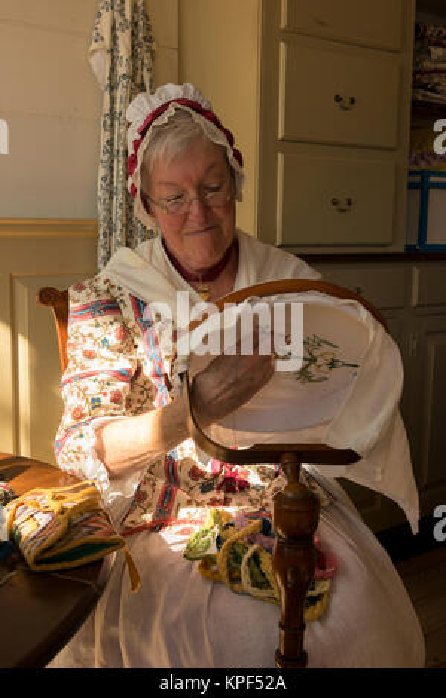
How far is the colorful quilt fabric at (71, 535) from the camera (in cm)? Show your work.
Edges: (4, 527), (127, 548)
Real size ~ 14.8 cm
Size in pixels = sqrt((127 - 4)**2 + (548 - 527)**2) = 125 px
Focal length ~ 650 px
Depth = focal length * real size / size in pixels = 650 * 14.8 / 125 = 77.0 cm
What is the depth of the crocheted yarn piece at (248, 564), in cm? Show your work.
Edges: (195, 529), (330, 591)
Real size ~ 22.8 cm
Size in pixels = sqrt((330 - 195)**2 + (591 - 529)**2) = 149 px
Depth = focal length * real size / size in pixels = 650 * 22.8 / 149 = 99.5 cm
